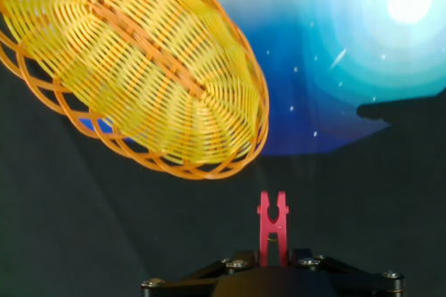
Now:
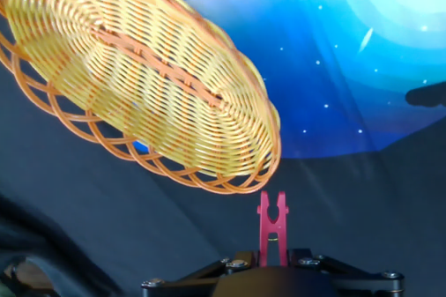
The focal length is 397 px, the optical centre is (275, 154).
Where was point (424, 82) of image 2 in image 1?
[373, 99]
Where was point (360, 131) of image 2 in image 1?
[315, 134]
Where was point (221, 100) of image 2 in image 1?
[204, 90]
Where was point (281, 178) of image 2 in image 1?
hidden
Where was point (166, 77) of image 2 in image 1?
[151, 60]
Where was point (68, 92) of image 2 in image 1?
[39, 56]
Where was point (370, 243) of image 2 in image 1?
[296, 240]
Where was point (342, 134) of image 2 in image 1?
[299, 136]
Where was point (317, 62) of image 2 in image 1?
[295, 69]
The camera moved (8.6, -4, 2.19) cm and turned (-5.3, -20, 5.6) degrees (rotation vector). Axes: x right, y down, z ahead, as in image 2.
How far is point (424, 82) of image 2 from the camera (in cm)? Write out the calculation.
In image 1: (373, 99)
Lens distortion: small
Corrected for the turn = (373, 99) rotated by (5.3, 20, -5.6) degrees = (536, 29)
Parallax in x = 536 − 424 = 112 px
Pixels from centre = 536 − 275 = 261 px
Depth = (focal length × move right − pixels from centre × move ahead) ÷ parallax = (397 × 8.6 − 261 × 2.19) ÷ 112 = (3414.2 − 571.59) ÷ 112 = 2842.61 ÷ 112 = 25.4 cm
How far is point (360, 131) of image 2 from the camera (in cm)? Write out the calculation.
In image 1: (315, 134)
Lens distortion: small
Corrected for the turn = (315, 134) rotated by (5.3, 20, -5.6) degrees = (463, 81)
Parallax in x = 463 − 360 = 103 px
Pixels from centre = 463 − 275 = 188 px
Depth = (focal length × move right − pixels from centre × move ahead) ÷ parallax = (397 × 8.6 − 188 × 2.19) ÷ 103 = (3414.2 − 411.72) ÷ 103 = 3002.48 ÷ 103 = 29.2 cm
